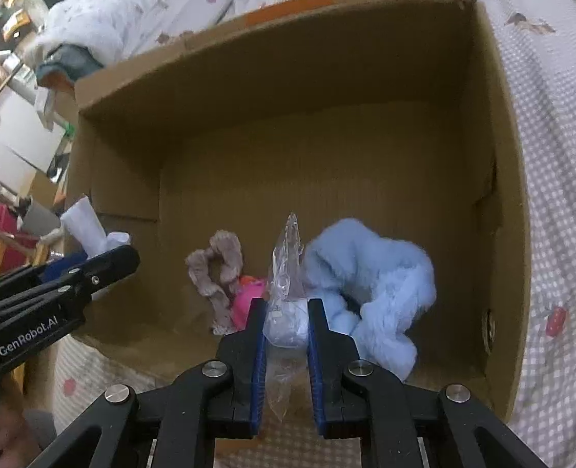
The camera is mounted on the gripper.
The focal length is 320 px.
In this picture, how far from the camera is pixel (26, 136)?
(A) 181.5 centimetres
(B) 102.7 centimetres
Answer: A
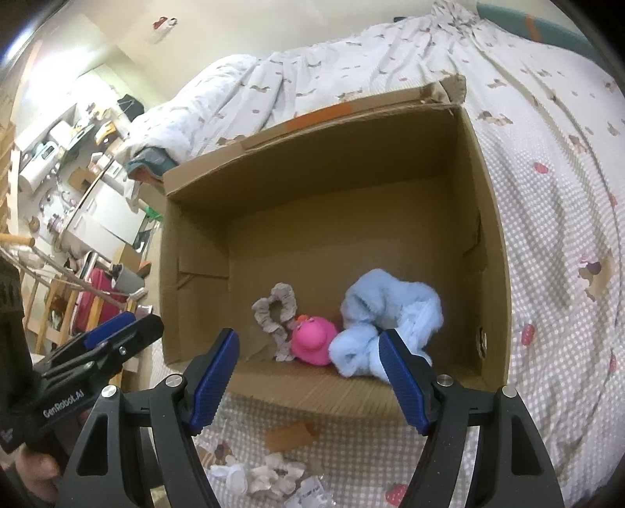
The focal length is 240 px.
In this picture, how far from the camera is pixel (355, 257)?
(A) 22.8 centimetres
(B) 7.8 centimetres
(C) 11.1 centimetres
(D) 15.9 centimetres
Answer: A
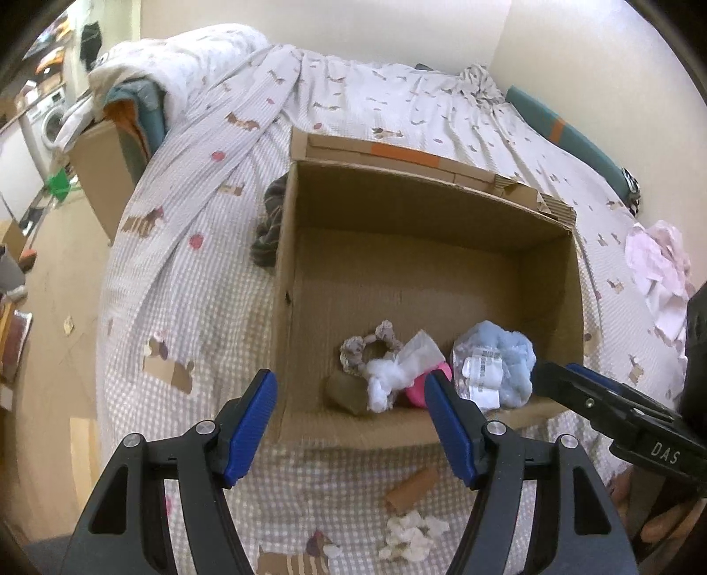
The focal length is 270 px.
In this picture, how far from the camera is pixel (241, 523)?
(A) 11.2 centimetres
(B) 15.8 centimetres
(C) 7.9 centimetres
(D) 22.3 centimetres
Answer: B
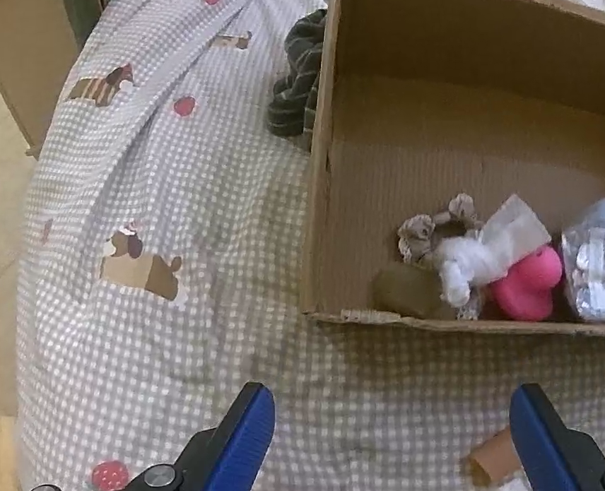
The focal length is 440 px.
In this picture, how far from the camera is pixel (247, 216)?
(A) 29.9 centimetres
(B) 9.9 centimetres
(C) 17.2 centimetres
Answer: A
